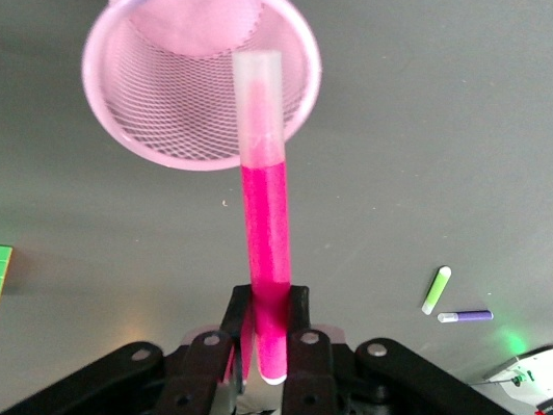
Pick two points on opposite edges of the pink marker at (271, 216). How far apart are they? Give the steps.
Physical span ≈ 1.4 cm
Opposite edges: (245, 218), (287, 216)
Apparent span = √((287 - 245)² + (218 - 216)²) = 42 px
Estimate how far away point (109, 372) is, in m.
0.102
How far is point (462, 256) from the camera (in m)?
0.551
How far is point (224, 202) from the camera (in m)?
0.357
